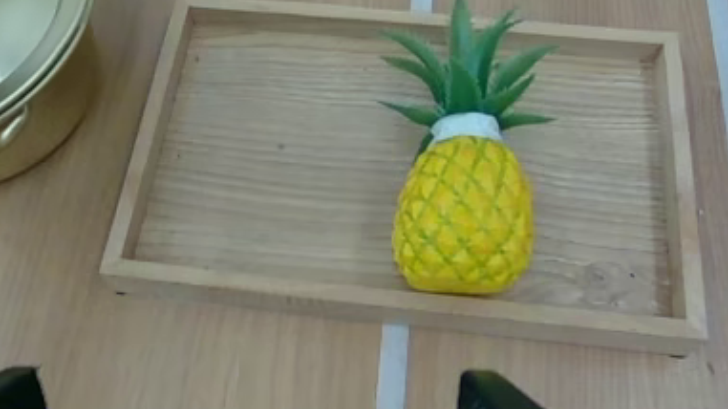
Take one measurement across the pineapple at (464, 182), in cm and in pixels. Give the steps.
True size ≈ 12.5 cm
Edges: (462, 293), (469, 12)
Size in the image = sqrt((469 - 462)^2 + (293 - 12)^2) = 281 px
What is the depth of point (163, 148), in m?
0.372
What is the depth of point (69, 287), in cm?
35.1
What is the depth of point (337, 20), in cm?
38.6
